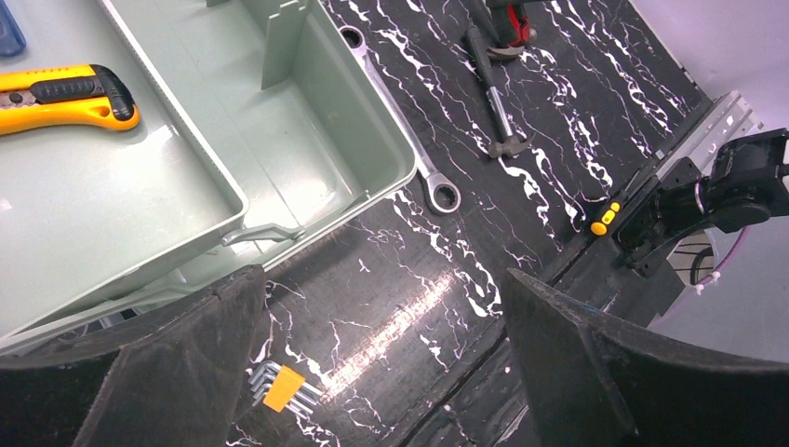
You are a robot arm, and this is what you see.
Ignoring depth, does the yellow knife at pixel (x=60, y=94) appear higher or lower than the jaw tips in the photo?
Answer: higher
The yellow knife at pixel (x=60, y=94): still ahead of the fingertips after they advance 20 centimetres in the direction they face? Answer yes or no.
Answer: no
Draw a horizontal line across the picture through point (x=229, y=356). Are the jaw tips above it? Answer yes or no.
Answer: yes
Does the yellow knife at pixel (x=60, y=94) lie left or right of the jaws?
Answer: left
